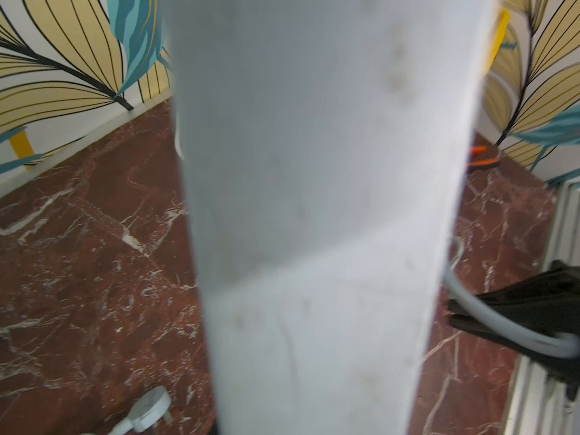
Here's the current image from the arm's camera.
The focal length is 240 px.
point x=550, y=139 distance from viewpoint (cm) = 51.3
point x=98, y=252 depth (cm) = 33.4
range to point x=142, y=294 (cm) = 32.3
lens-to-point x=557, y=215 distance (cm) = 49.7
